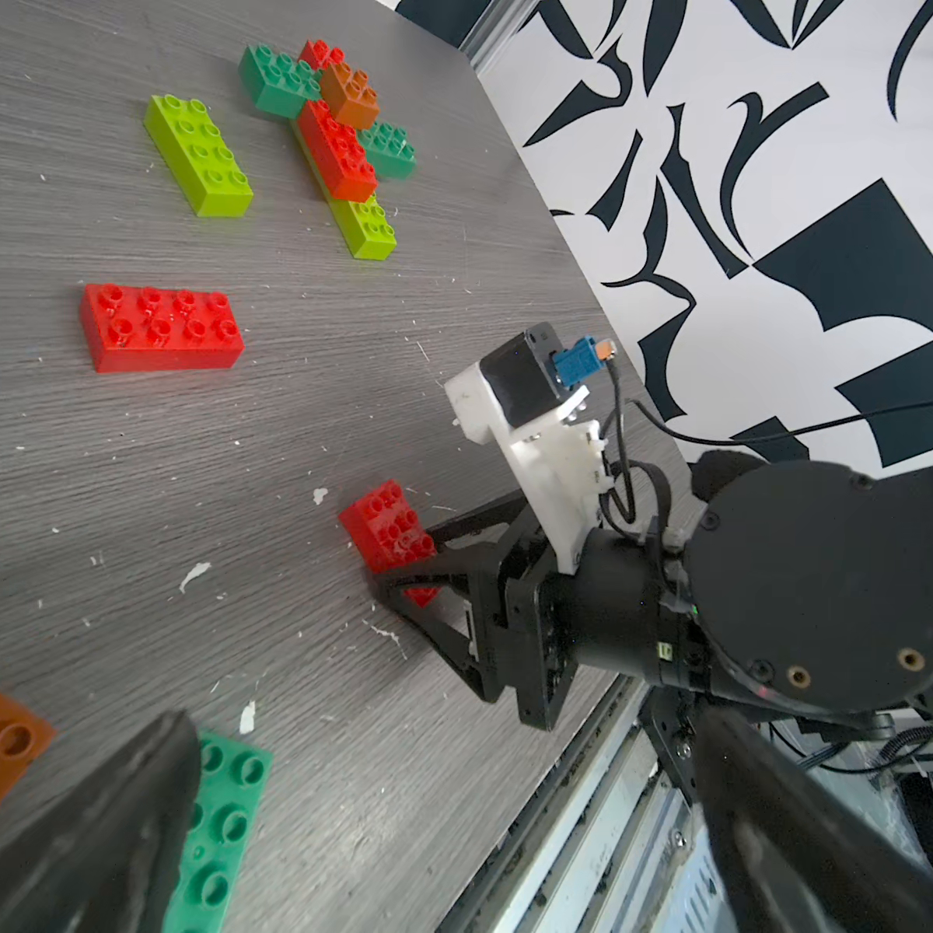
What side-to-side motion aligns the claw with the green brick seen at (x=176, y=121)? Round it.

15 centimeters to the left

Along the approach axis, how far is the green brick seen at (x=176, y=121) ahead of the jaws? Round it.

~29 centimeters

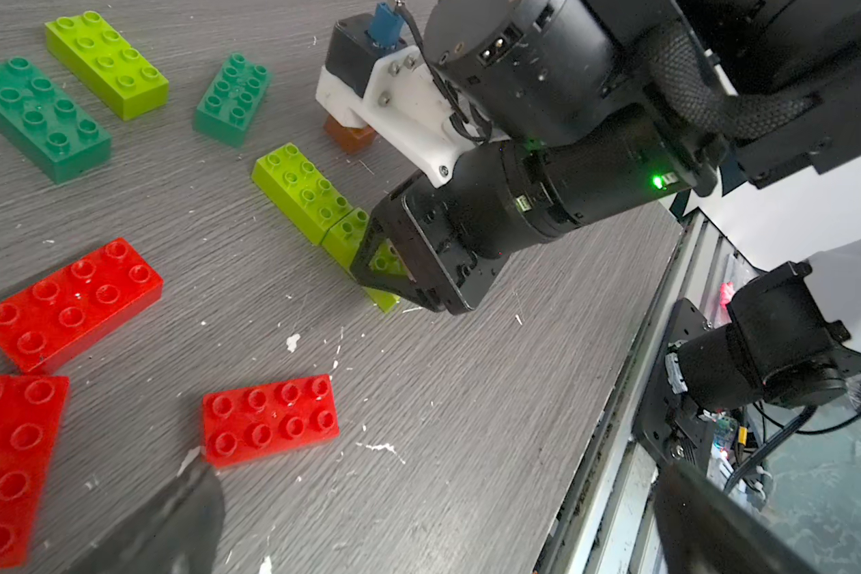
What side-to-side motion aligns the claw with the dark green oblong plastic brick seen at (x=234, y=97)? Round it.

14 centimeters to the left

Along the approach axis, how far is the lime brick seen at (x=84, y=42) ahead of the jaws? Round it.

~24 centimeters

